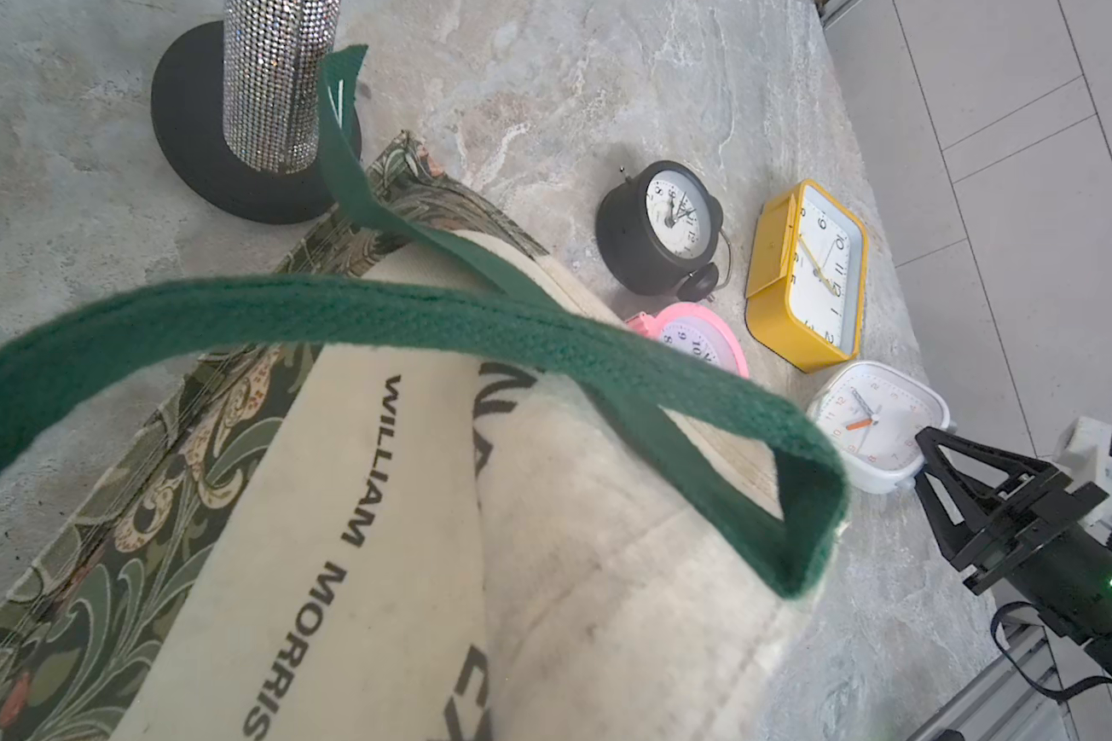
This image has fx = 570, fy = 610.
<question>Width across the small black clock located at (x=656, y=215), please. Give it in centimeters.</question>
<answer>9.7 centimeters.</answer>
<question>the depth at the small black clock located at (x=656, y=215)? Give it in centimeters.</question>
<answer>43.1 centimeters.</answer>
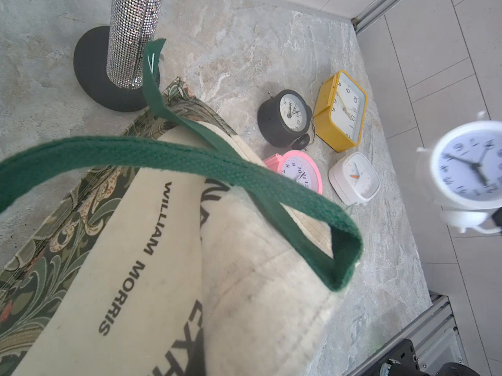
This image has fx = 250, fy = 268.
<question>Width across the black clock located at (x=284, y=112), please. Give it in centimeters.</question>
<answer>10.0 centimeters.</answer>
<question>the depth at the black clock located at (x=284, y=112)? Give it in centimeters.</question>
<answer>43.9 centimeters.</answer>
